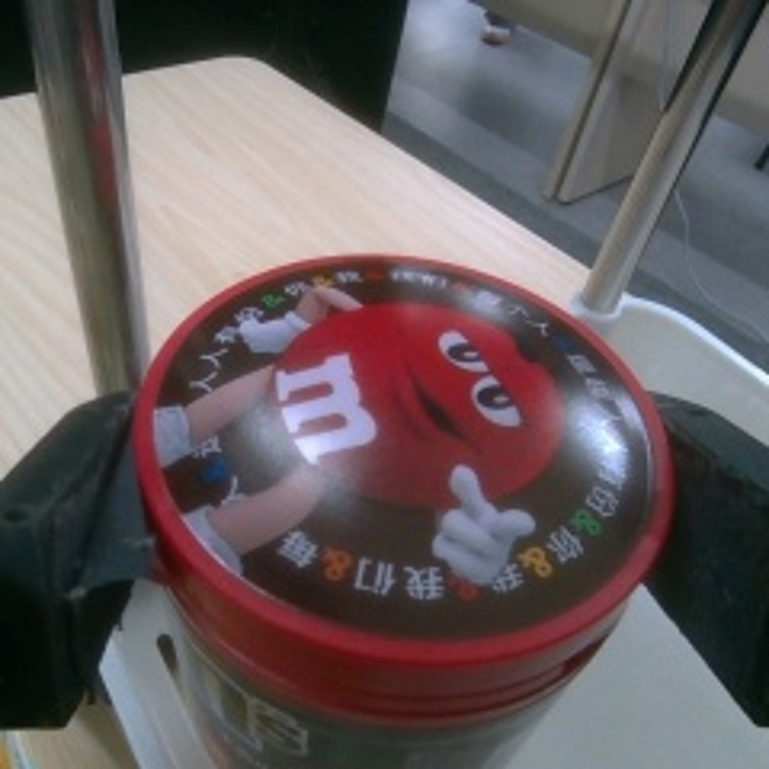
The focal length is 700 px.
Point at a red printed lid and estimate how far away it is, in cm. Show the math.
Location: (402, 456)
Endpoints: (145, 485), (668, 485)
Span in pixels = 668 - 145 = 523 px
Actual span ≈ 5.8 cm
Depth = focal length × actual span / span in pixels = 700 × 5.8 / 523 = 7.8 cm
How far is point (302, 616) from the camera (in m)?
0.065
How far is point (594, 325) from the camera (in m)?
0.228
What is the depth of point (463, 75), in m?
1.986
